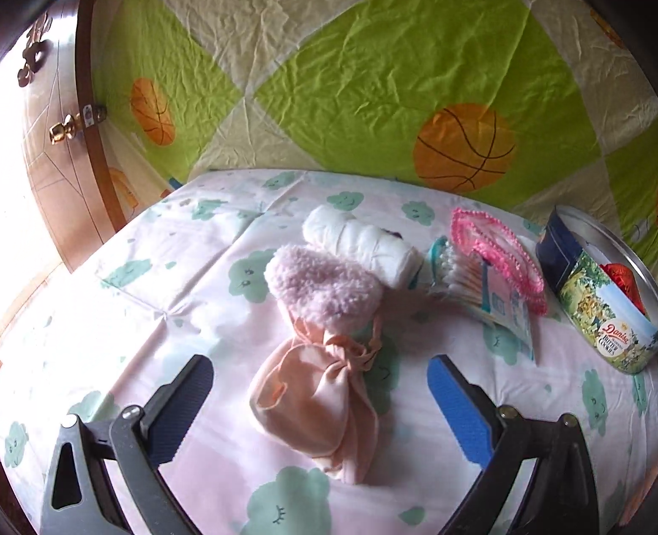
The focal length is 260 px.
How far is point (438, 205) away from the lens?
0.34m

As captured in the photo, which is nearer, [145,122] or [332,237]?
[332,237]

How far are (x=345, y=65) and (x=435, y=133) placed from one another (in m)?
0.15

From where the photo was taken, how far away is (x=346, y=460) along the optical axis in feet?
0.33

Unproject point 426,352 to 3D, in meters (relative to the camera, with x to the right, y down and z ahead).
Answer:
(0.066, 0.056, 0.159)

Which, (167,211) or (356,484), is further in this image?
(167,211)

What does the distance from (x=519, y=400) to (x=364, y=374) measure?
115 mm

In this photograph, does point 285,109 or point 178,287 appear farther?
point 285,109

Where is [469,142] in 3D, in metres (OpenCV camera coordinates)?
(0.190, -0.171, 0.281)

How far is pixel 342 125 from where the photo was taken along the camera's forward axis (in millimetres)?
318

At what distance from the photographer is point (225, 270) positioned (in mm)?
217

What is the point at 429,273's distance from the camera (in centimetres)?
16.7

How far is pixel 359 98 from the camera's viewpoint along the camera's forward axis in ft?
0.93

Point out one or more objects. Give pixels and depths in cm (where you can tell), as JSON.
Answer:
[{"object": "round cookie tin", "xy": [602, 307]}, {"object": "peach drawstring pouch", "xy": [321, 400], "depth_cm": 11.5}, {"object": "fluffy pink sock", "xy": [321, 287], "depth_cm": 14.3}, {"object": "pink-edged white cloth", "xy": [495, 249], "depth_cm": 17.1}, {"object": "brass knob", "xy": [62, 129]}, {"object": "white roll", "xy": [362, 243], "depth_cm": 16.5}]

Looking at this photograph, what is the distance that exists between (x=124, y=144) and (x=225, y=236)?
516mm

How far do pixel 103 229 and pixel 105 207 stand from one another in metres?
0.09

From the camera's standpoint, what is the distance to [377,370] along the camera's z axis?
150 mm

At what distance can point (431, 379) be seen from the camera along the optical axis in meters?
0.10
